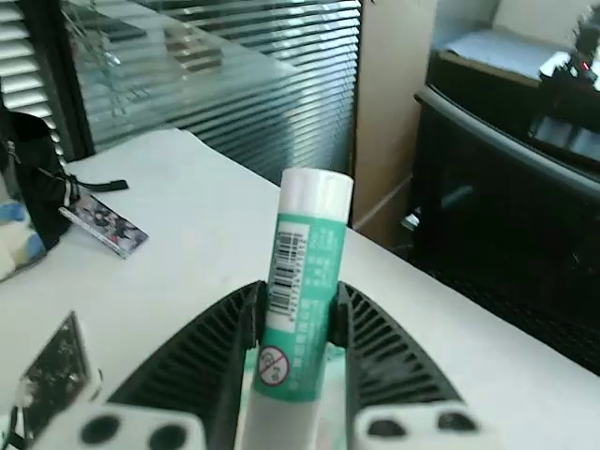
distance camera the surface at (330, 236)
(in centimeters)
Somewhere near 13.2 centimeters.

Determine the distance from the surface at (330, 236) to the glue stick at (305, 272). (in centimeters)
Roughly 1.4 centimeters in a straight line.

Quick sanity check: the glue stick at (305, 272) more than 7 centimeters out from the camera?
yes

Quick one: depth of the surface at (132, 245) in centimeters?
Roughly 54.9 centimeters from the viewpoint.

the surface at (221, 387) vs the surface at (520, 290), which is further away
The surface at (520, 290) is more distant.

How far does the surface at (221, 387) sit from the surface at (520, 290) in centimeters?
approx 65.9 centimeters

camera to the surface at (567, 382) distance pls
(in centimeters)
Roughly 46.6 centimeters from the viewpoint.

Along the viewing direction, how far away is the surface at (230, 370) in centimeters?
Maybe 9.5 centimeters.

